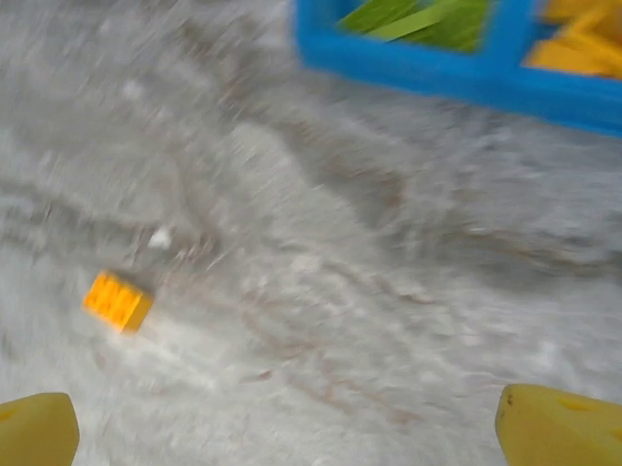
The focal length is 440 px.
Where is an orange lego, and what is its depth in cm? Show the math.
Location: (118, 301)
Edge pixels: (91, 287), (143, 317)
Size in the image = √((143 − 91)² + (317 − 287)²) = 60 px
Actual size ≈ 5.1 cm
Distance = focal length × actual size ÷ size in the image = 440 × 5.1 ÷ 60 = 37.4 cm
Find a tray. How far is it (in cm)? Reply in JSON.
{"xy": [424, 72], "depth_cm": 30.9}
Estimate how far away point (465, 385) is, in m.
0.278
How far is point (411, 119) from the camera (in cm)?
35.2
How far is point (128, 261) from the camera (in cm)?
38.0
